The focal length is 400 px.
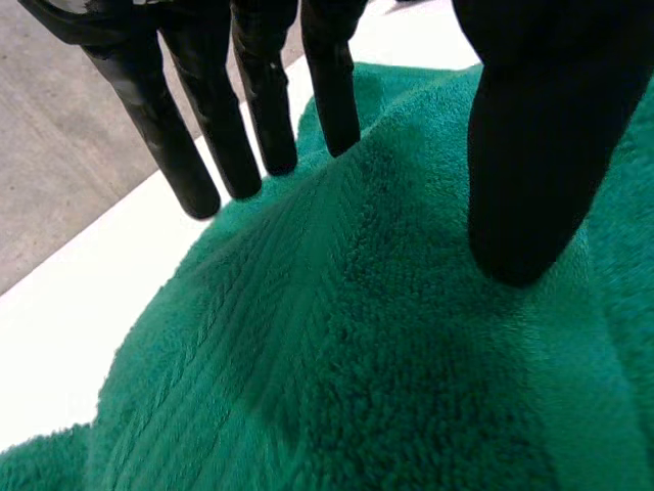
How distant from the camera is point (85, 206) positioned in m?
0.54

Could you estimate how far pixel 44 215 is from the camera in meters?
0.51

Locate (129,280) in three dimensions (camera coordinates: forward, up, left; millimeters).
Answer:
(300, -24, 150)

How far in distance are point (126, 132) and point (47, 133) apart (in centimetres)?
9.4

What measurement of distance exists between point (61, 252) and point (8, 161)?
0.405 feet

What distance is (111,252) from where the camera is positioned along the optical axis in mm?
384

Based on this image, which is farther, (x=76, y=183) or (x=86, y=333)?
(x=76, y=183)

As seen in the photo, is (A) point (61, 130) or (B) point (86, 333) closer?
(B) point (86, 333)

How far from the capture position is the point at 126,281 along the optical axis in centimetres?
30.3

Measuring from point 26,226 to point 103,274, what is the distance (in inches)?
9.82

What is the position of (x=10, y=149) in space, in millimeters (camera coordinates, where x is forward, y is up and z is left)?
(483, 120, 385)

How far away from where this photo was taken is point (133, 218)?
1.450 feet

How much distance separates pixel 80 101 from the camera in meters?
0.52

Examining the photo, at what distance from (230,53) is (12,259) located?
0.43m

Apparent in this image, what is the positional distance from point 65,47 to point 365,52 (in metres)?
0.38

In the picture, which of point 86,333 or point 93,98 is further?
point 93,98

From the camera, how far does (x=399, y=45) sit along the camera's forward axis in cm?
42.6

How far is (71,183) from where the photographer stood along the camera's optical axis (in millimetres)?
528

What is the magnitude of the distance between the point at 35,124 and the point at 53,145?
0.03 metres

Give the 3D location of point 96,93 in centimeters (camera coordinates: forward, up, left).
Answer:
(53.3, 20.8, 31.0)

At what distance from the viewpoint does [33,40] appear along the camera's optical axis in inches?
19.02
